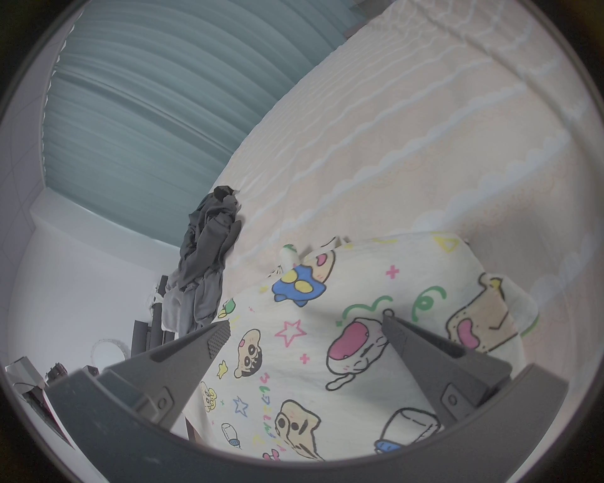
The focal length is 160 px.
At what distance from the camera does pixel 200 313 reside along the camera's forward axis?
0.939 ft

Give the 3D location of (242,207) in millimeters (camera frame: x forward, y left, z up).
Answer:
(399, 150, 89)

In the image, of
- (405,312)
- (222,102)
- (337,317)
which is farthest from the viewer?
(222,102)

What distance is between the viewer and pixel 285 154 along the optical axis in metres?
0.326

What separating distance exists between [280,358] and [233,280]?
0.702 feet

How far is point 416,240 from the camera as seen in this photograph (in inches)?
3.60

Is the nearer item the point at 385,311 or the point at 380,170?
the point at 385,311

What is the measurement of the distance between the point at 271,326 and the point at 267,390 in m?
0.050

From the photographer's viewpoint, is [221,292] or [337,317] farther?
[221,292]

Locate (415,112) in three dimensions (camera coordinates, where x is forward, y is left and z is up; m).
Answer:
(0.127, -0.126, 0.144)

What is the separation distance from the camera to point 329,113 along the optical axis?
0.261 metres

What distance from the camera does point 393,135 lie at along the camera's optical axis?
14.1 centimetres

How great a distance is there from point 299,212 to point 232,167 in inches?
32.98

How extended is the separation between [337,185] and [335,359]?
6.46 inches

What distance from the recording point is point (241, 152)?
2.685ft

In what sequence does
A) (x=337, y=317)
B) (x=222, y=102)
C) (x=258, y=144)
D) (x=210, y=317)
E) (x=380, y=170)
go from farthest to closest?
1. (x=222, y=102)
2. (x=258, y=144)
3. (x=210, y=317)
4. (x=380, y=170)
5. (x=337, y=317)

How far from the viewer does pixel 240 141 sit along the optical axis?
1.206 metres

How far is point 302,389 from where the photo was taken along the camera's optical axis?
0.078 metres

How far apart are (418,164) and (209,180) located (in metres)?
1.739

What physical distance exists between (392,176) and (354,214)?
5.1 centimetres

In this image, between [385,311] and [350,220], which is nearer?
[385,311]

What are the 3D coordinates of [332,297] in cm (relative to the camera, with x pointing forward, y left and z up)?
(10.2, -2.0, -3.6)

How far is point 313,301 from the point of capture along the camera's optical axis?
108 millimetres
